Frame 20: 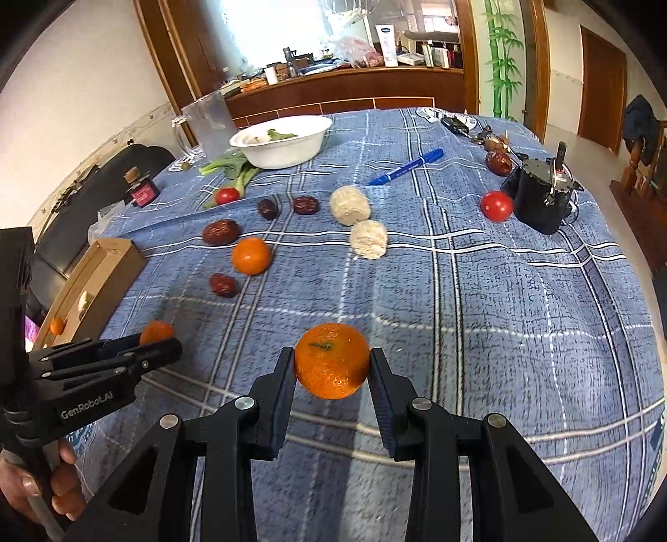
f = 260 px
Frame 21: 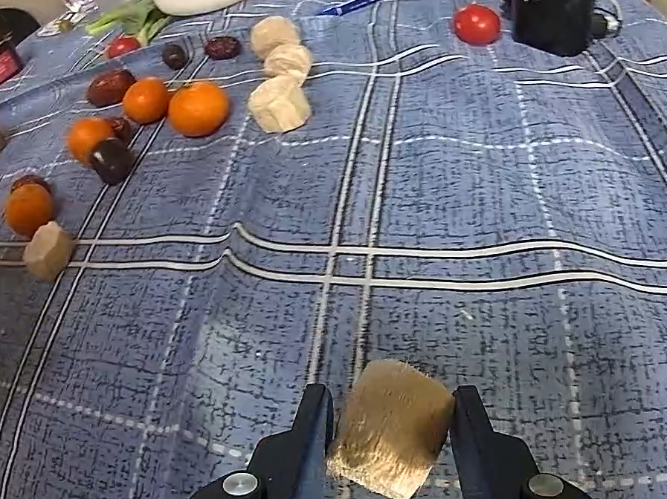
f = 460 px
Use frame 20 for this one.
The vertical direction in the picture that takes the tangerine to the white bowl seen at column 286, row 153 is up.
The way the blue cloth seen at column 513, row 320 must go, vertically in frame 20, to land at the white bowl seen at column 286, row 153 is up.
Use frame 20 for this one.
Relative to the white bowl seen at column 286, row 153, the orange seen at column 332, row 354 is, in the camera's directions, 6 centimeters to the right, 21 centimeters down and 20 centimeters back.
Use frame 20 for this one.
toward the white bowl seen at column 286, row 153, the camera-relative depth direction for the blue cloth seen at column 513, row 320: farther
